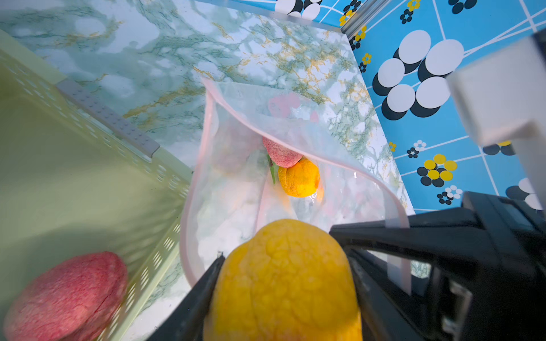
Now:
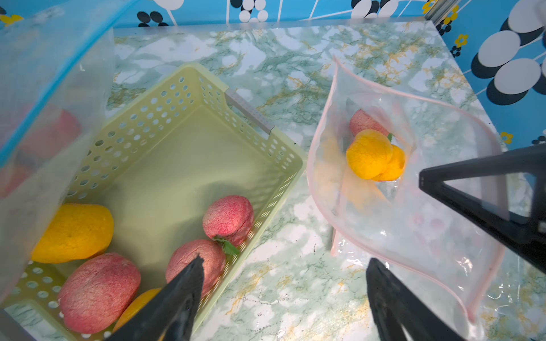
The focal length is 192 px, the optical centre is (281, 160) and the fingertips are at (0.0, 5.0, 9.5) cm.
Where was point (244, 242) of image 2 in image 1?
[106, 328]
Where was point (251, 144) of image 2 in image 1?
[128, 162]
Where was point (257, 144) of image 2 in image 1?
[137, 165]
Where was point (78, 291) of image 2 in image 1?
out of view
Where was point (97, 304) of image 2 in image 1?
out of view
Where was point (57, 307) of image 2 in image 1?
out of view
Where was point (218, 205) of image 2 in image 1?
[41, 290]
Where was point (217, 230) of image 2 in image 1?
[34, 339]
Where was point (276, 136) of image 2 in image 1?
[162, 162]
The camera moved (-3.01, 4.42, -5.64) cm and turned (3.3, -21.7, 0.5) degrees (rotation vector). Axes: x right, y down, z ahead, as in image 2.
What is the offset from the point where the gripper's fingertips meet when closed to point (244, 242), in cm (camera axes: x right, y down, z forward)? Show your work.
Match in image 1: (106, 328)
Lens distortion: small
With the camera's turn undone = (106, 328) rotated by (-3.3, 21.7, -0.5) degrees = (205, 310)
Parallax in y = 310 - 242 = 68 px
Pixels from centre = 310 - 160 = 150 px
Depth = (focal length * move down - pixels from centre * move ahead) / parallax = (192 * 4.42 - 150 * (-5.64)) / 68 = (848.64 - (-846)) / 68 = 1694.64 / 68 = 24.9 cm
Right of the camera ~ -4.9 cm
Down from the camera ~ 10.0 cm
From the fingertips = (right, down, depth) - fingertips = (-4.9, 10.0, 24.9) - (0.0, 5.0, 9.5) = (-4.9, 5.0, 15.4) cm
Is that point where the fingertips would close? no
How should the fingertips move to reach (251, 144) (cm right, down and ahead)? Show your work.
Match in image 1: (128, 162)
Lens distortion: small
With the camera's turn undone = (128, 162) rotated by (-3.3, 21.7, -0.5) degrees = (223, 173)
Parallax in y = 173 - 144 = 29 px
Pixels from centre = 173 - 160 = 13 px
Depth = (focal length * move down - pixels from centre * move ahead) / parallax = (192 * 4.42 - 13 * (-5.64)) / 29 = (848.64 - (-73.32)) / 29 = 921.96 / 29 = 31.8 cm
Right of the camera = (x - centre x) * depth / focal length = (251 - 281) * 31.8 / 192 = -5.0 cm
Down from the camera = (y - centre y) * depth / focal length = (144 - 160) * 31.8 / 192 = -2.6 cm
From the fingertips = (right, down, depth) - fingertips = (-5.0, -2.6, 31.8) - (0.0, 5.0, 9.5) = (-5.0, -7.6, 22.3) cm
Is that point where the fingertips would close? no
